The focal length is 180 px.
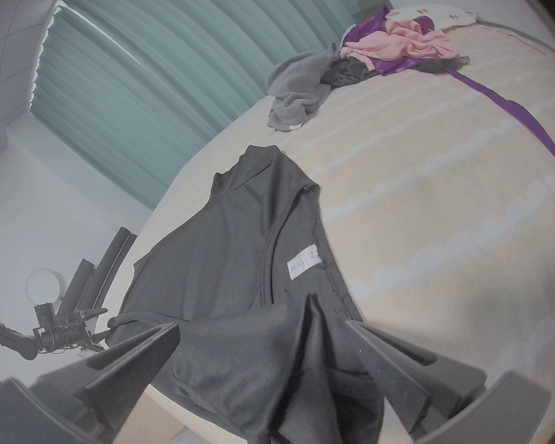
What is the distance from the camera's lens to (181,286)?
248 mm

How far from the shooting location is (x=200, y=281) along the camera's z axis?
22.5 cm

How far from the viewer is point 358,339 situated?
72 millimetres

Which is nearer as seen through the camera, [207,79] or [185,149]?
[207,79]

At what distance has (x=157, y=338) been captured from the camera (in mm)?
61

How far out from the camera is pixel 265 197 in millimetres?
240

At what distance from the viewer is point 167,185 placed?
2062 millimetres

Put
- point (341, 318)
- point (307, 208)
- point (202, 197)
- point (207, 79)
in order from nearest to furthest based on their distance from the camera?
point (341, 318), point (307, 208), point (202, 197), point (207, 79)

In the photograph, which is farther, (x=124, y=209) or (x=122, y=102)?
(x=124, y=209)

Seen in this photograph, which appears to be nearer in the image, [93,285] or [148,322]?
[148,322]

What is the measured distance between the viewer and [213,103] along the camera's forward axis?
138.1 cm

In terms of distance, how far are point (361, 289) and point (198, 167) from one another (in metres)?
0.896

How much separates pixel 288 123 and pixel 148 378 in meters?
0.415

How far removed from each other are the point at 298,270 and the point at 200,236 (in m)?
0.221

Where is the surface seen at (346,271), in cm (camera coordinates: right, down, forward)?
(5.3, 3.6, 13.0)

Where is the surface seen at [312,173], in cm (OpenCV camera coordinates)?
(4.6, -6.1, 22.8)

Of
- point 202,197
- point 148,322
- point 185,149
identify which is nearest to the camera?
point 148,322

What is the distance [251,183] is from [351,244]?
0.686ft

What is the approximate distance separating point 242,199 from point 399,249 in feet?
0.755

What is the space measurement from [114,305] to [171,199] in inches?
20.79

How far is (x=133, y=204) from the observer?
216.1cm

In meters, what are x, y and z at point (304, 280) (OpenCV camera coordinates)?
(0.023, 0.048, 0.143)

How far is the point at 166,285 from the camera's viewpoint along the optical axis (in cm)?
28.1
